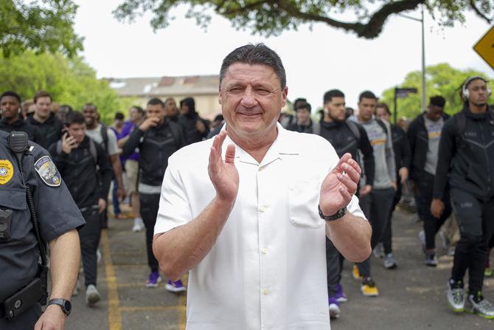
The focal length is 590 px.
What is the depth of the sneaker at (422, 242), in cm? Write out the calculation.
Edge pixels: (421, 230), (423, 252)
Real size parallel to the image plane ≈ 31.4 cm
Size in the image = √((423 − 421)² + (252 − 230)²) = 22 px
Depth = focal length × real size / size in the image = 590 × 31.4 / 22 = 842.1 cm
